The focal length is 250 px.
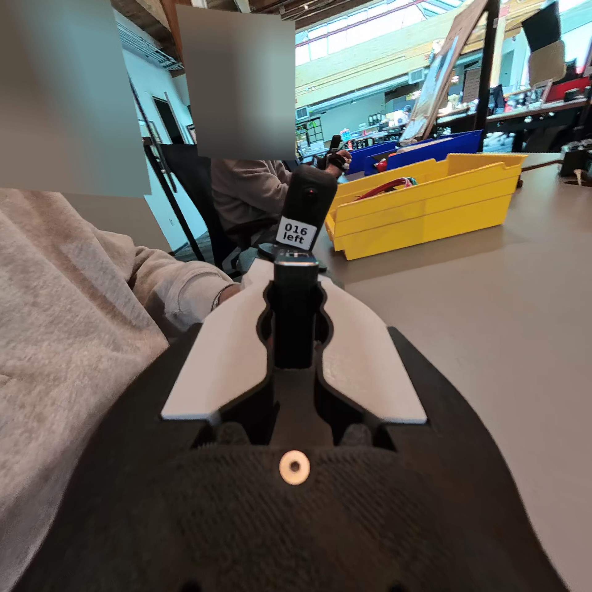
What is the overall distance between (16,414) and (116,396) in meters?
0.056

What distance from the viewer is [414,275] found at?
358 mm

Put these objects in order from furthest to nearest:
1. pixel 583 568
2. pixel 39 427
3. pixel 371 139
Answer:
pixel 371 139 > pixel 39 427 > pixel 583 568

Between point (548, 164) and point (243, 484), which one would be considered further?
point (548, 164)

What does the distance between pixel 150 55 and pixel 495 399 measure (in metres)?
6.390

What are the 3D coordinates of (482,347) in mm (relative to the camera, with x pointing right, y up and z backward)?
(170, -46, -226)

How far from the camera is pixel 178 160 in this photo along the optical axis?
109.4 centimetres

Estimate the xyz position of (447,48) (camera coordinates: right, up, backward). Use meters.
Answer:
(0.578, 0.945, -0.950)

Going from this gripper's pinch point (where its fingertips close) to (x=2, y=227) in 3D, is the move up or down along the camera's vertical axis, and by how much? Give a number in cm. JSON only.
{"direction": "up", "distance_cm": 4.5}

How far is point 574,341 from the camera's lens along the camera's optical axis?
207 millimetres

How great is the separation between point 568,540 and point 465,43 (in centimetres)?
125.8

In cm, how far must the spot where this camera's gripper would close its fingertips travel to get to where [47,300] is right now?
20.3

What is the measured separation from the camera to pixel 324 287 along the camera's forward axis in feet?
0.396

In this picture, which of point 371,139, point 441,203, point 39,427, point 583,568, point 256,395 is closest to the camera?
point 256,395

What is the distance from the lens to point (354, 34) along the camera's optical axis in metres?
4.991

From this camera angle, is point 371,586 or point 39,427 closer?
point 371,586

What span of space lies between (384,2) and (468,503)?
7.271m

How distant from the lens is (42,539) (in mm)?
137

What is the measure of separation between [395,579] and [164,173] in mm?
991

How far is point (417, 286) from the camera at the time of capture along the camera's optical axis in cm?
33.4

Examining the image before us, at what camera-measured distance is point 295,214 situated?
251 millimetres

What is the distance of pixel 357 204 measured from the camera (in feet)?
1.281

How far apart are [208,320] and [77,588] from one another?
6.8 cm

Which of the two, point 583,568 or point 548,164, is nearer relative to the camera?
point 583,568

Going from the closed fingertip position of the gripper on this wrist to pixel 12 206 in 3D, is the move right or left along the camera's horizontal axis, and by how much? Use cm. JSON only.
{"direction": "left", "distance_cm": 24.4}

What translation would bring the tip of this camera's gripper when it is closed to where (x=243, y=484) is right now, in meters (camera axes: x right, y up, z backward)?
(-0.010, -0.043, 0.098)

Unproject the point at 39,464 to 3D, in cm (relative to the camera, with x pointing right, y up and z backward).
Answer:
(-14.6, -9.6, -14.1)
